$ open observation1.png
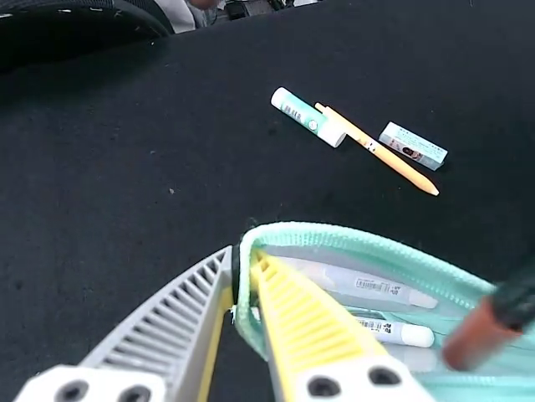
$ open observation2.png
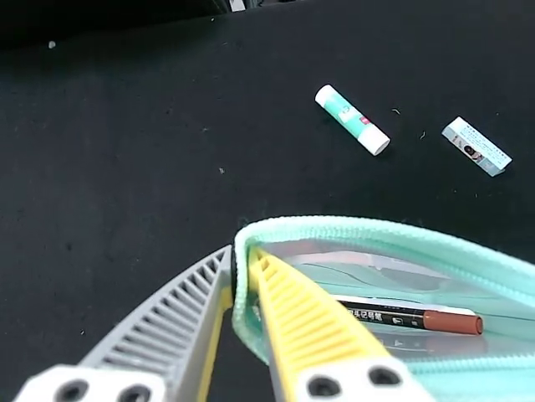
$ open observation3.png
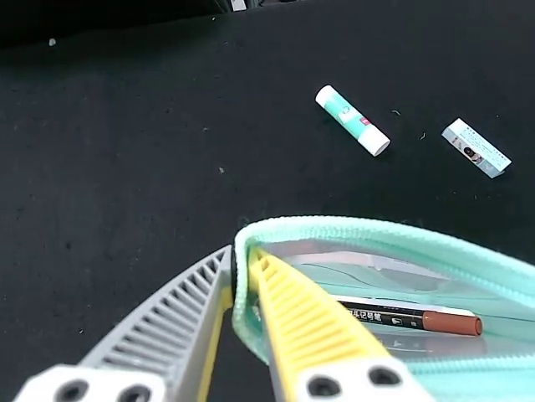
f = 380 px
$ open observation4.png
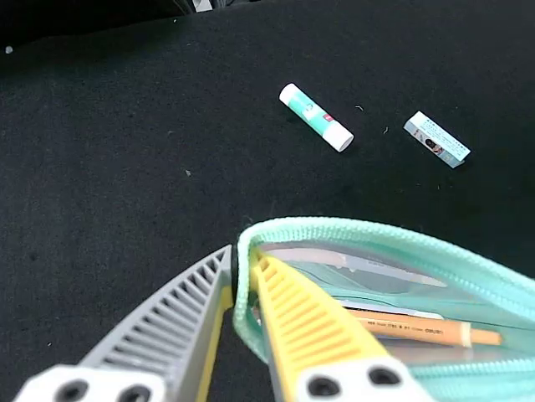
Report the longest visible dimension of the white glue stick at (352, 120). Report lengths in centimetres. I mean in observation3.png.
6.9 cm.

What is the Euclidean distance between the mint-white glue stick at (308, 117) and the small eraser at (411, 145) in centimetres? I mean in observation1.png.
8.3 cm.

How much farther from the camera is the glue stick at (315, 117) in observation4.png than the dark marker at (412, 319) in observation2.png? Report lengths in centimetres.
8.2 cm.

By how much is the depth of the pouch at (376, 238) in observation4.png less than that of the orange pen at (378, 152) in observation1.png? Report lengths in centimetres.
16.2 cm.

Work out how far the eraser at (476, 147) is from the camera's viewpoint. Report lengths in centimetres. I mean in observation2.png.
28.8 cm.

